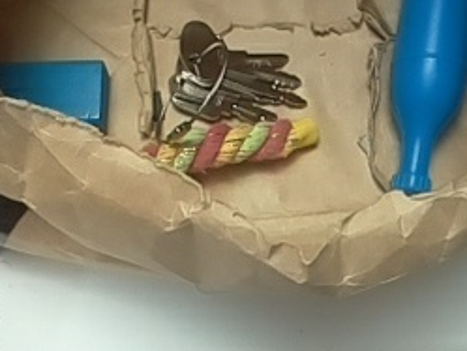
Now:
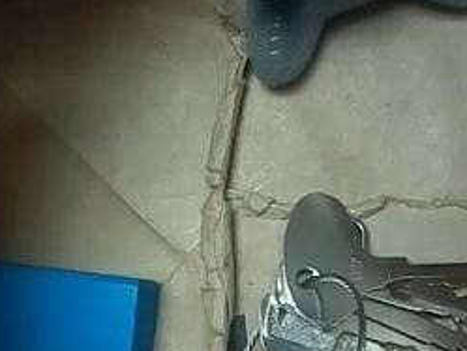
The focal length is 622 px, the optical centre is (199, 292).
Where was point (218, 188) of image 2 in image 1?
[140, 20]
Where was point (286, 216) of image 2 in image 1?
[178, 36]
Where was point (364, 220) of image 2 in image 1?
[222, 36]
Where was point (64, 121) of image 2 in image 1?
out of view
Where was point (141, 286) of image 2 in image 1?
[103, 66]
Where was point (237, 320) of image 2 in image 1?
[155, 92]
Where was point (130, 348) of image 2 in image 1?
[99, 96]
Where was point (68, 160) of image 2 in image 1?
[47, 13]
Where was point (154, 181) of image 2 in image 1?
[102, 21]
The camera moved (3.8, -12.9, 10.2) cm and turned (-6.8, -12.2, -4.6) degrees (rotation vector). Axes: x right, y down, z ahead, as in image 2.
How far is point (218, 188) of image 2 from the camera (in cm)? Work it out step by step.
In image 1: (140, 20)
Lens distortion: small
With the camera's turn undone = (140, 20) rotated by (6.8, 12.2, 4.6) degrees = (300, -74)
Parallax in y = -74 − 188 = -262 px
Pixels from centre = -74 − 292 = -366 px
Depth = (focal length × move down − pixels from centre × move ahead) ÷ parallax = (622 × (-12.9) − (-366) × 10.2) ÷ (-262) = (-8023.8 − (-3733.2)) ÷ (-262) = -4290.6 ÷ (-262) = 16.4 cm
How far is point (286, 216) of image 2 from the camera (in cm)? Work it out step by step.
In image 1: (178, 36)
Lens distortion: small
With the camera's turn undone = (178, 36) rotated by (6.8, 12.2, 4.6) degrees = (340, -57)
Parallax in y = -57 − 216 = -273 px
Pixels from centre = -57 − 292 = -349 px
Depth = (focal length × move down − pixels from centre × move ahead) ÷ parallax = (622 × (-12.9) − (-349) × 10.2) ÷ (-273) = (-8023.8 − (-3559.8)) ÷ (-273) = -4464 ÷ (-273) = 16.4 cm
